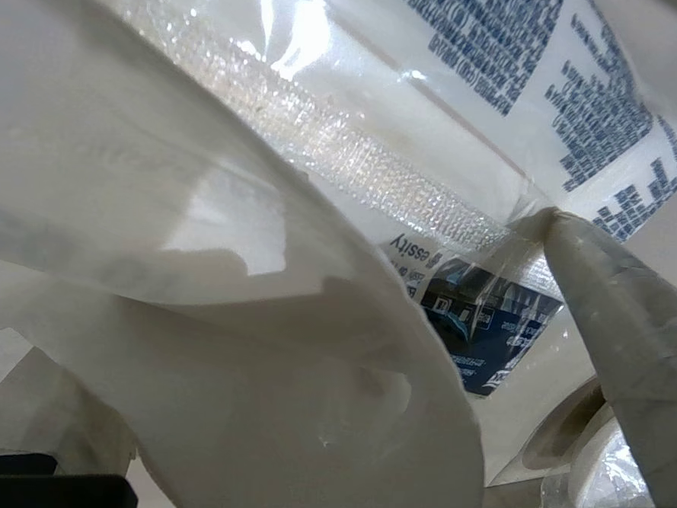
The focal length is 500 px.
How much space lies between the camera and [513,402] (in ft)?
0.78

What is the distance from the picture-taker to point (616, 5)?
0.451 ft

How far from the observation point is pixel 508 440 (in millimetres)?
254

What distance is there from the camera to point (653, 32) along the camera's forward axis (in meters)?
0.15

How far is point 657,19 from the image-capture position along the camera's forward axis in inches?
5.68

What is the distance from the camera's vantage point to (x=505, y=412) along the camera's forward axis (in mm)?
239

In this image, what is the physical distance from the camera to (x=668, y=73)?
0.518 feet
